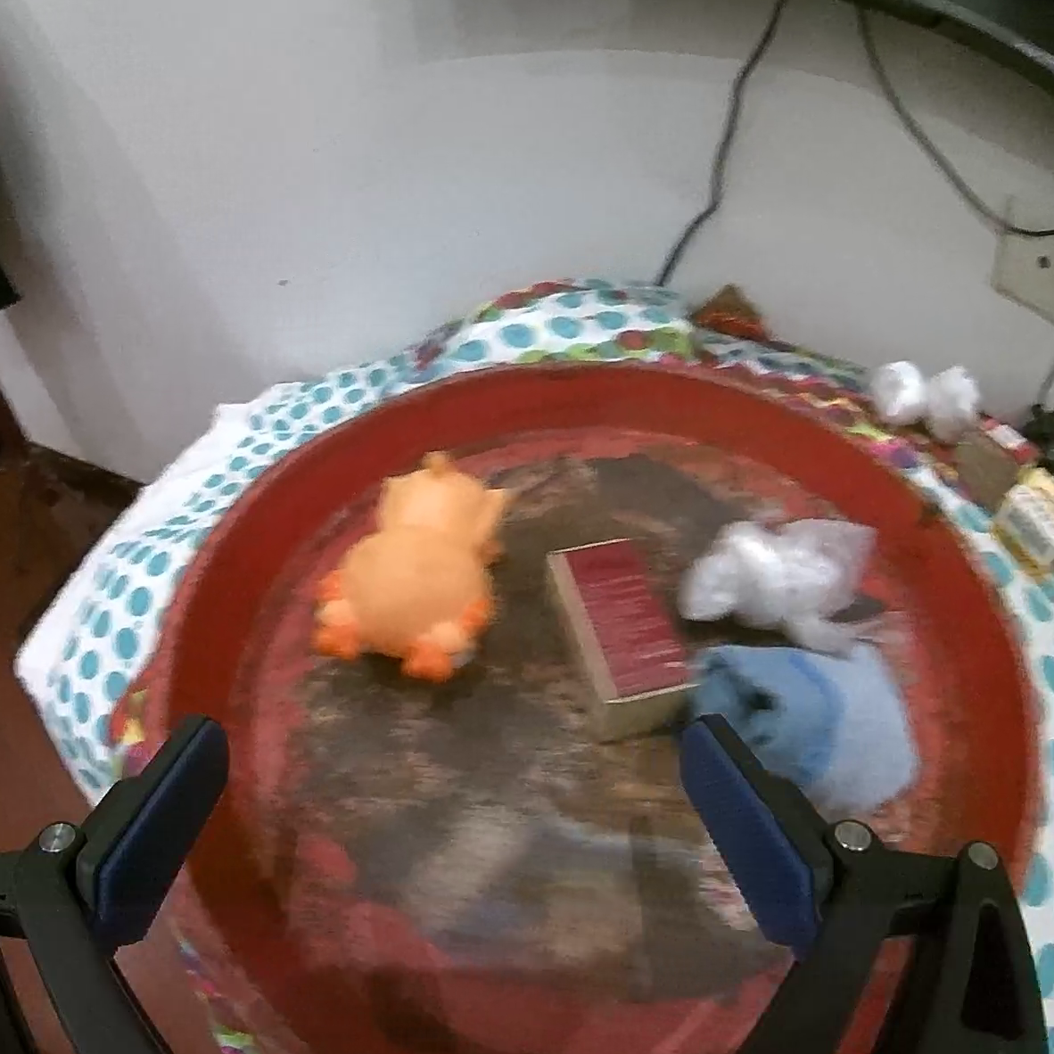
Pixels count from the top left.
The width across the orange toy duck works out to 5 centimetres.
The direct distance between the dark-red box at (627,621) and the orange toy duck at (417,581) works out to 7 centimetres.
The orange toy duck has a depth from the camera of 17 centimetres.
In this image, the depth of the dark-red box is roughly 17 centimetres.
